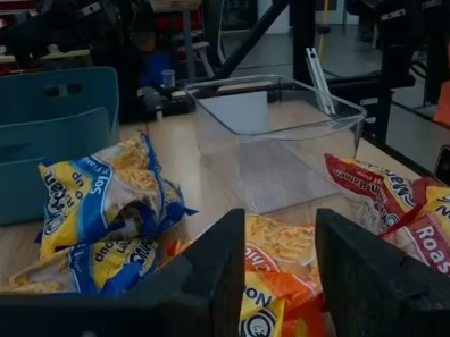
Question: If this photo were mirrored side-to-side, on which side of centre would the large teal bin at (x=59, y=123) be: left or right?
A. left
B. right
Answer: B.

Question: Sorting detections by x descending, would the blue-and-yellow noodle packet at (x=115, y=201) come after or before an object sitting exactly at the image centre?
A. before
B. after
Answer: B.

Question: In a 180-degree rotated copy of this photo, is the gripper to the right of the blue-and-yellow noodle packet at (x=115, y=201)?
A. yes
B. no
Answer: B.

